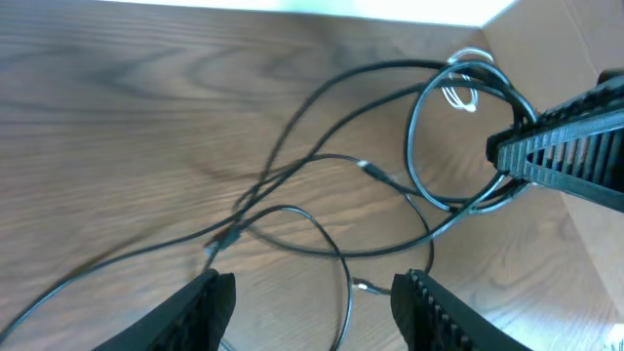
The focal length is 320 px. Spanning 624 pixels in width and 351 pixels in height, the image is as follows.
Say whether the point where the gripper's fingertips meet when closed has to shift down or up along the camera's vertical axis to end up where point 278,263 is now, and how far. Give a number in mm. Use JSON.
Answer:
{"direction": "down", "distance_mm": 71}

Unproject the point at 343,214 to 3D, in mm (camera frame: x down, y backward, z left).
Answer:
(55, -445, -41)

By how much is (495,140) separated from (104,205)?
33.8 cm

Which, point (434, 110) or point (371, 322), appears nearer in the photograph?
point (371, 322)

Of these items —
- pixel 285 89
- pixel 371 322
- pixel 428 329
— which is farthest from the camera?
pixel 285 89

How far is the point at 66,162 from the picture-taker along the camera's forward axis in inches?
11.92

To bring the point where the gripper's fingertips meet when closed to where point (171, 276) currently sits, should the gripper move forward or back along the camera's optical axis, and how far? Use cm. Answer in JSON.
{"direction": "forward", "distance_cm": 22.2}

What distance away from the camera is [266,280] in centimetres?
36.4

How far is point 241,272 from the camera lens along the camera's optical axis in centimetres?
35.3

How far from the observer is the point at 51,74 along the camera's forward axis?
318mm

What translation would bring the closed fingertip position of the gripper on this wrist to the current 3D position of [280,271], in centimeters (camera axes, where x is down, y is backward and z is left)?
(8.0, -28.0, 3.9)

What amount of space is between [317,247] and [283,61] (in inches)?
10.84

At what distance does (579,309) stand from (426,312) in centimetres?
85.9

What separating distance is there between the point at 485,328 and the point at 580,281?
0.893m

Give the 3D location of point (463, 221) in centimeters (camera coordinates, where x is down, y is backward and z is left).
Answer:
(8.3, -57.1, -27.0)

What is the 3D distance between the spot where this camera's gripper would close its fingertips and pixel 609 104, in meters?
0.173

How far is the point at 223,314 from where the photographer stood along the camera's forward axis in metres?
0.075

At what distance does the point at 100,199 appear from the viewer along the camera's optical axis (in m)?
0.308

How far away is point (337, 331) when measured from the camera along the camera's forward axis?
1.274 feet

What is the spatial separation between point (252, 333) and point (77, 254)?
7.32 inches

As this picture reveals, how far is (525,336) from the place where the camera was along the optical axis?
0.560 metres

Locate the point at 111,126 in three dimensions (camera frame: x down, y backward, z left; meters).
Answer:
(-0.052, -0.332, 0.214)

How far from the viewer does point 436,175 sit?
57.1 centimetres

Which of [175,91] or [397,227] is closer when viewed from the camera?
[175,91]

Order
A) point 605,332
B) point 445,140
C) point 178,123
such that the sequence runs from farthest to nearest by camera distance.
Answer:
point 605,332, point 445,140, point 178,123

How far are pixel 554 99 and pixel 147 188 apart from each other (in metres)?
0.882
